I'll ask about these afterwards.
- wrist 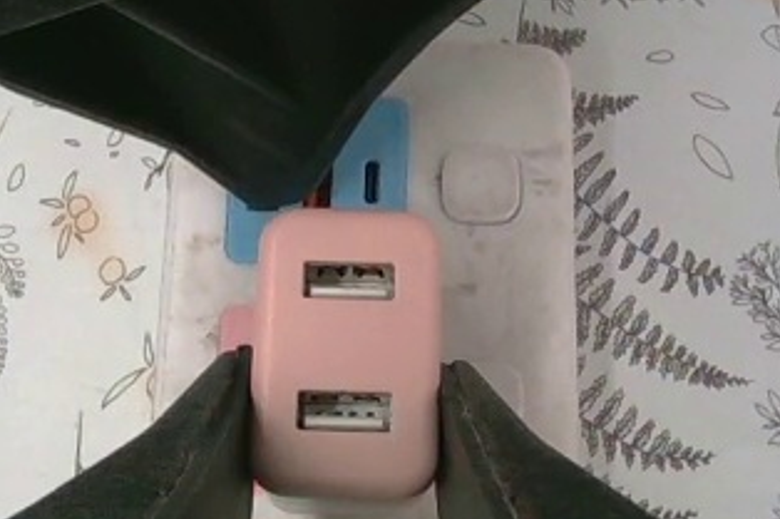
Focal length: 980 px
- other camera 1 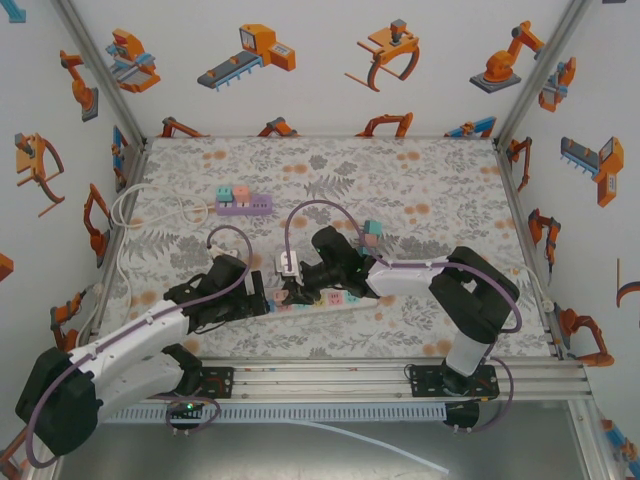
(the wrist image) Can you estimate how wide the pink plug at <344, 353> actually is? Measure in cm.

2.5 centimetres or so.

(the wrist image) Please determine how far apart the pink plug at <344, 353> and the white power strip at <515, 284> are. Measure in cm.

About 6.1 centimetres, straight-line.

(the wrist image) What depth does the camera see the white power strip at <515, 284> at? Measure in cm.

Roughly 18.2 centimetres.

